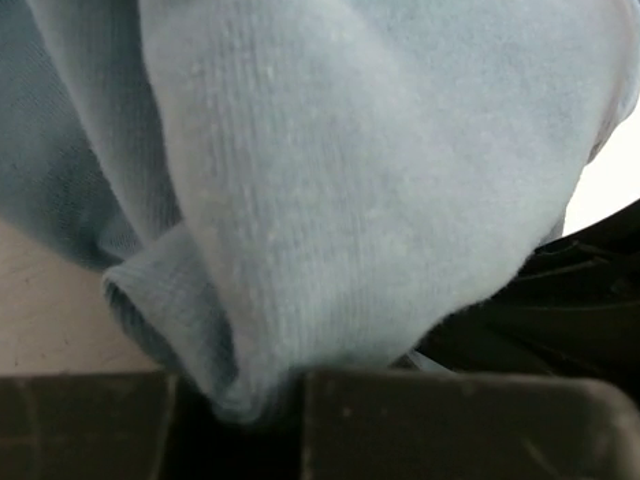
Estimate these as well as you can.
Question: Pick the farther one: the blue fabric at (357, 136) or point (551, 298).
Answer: point (551, 298)

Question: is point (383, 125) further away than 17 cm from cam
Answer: no

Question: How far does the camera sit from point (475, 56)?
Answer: roughly 8.4 cm

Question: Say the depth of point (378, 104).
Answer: roughly 7.0 cm

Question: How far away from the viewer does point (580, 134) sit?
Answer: roughly 10.0 cm

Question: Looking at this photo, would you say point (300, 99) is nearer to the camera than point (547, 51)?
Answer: yes

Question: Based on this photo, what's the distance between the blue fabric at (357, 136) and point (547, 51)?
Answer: roughly 5.1 cm

